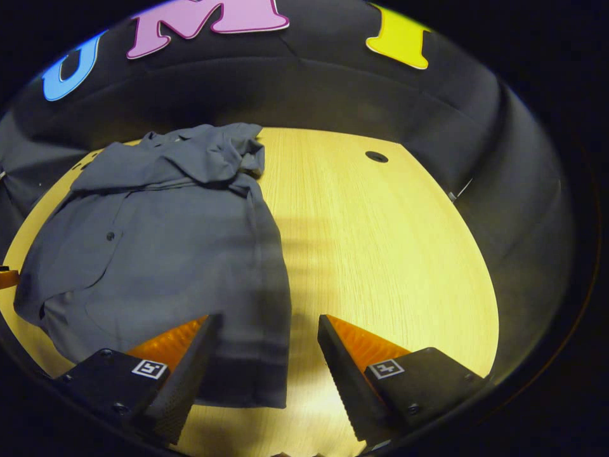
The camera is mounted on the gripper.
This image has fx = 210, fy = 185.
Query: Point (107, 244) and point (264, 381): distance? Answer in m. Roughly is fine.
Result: Approx. 0.27 metres.
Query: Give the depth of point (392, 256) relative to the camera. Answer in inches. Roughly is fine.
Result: Approx. 9 inches.
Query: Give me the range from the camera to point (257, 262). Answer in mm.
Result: Approx. 191 millimetres.
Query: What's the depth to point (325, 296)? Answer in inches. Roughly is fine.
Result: Approx. 7 inches.
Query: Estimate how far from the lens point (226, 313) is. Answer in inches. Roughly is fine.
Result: Approx. 6 inches.
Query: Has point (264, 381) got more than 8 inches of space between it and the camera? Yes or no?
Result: No.
